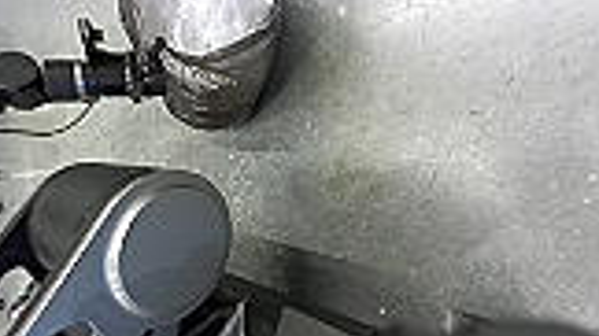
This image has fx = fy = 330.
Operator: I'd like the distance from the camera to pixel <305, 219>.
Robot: around 0.524 meters
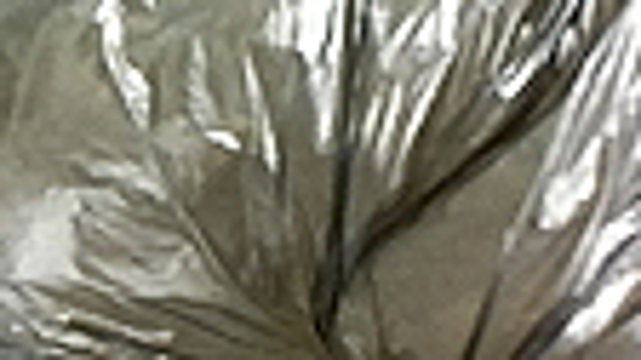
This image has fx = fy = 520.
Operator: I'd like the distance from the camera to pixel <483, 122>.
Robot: around 0.125 meters
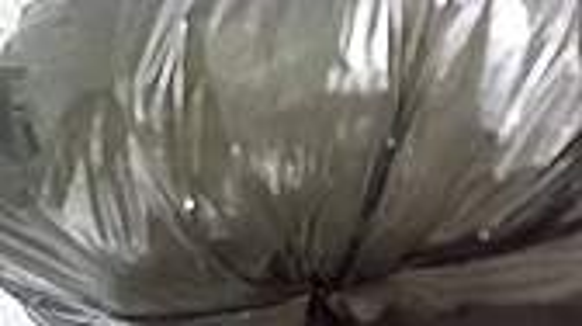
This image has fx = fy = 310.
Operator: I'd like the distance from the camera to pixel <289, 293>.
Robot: around 0.160 meters
